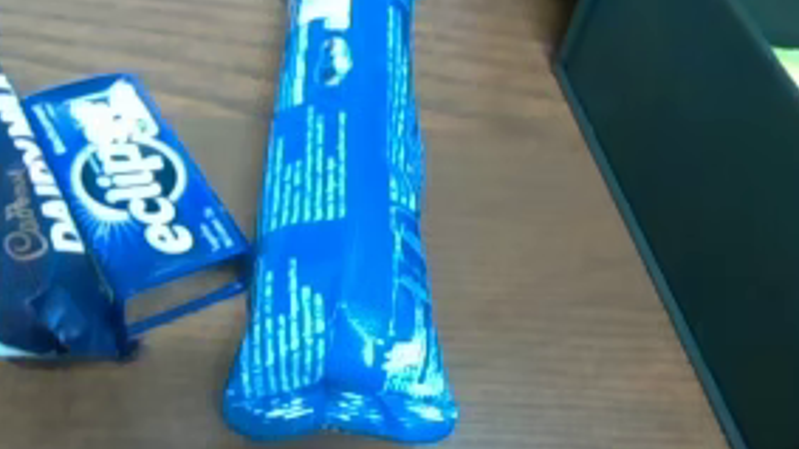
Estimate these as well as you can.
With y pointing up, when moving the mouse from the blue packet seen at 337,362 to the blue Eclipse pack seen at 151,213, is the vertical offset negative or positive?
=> positive
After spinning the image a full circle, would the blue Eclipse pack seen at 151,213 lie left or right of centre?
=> left
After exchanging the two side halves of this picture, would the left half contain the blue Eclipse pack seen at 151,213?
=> no
